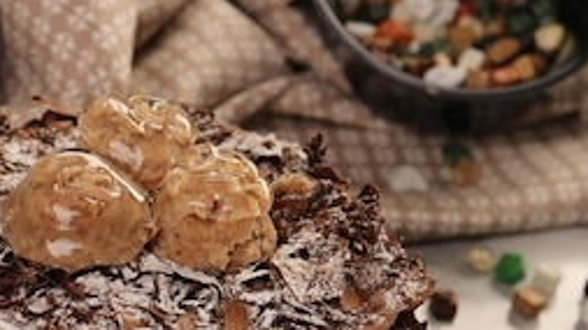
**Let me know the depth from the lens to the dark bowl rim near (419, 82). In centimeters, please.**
86.1 cm

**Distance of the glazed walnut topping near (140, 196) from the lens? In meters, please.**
0.655 m

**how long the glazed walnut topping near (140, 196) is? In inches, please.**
2.8 in

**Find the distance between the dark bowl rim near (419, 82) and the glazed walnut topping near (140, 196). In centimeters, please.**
23.6 cm

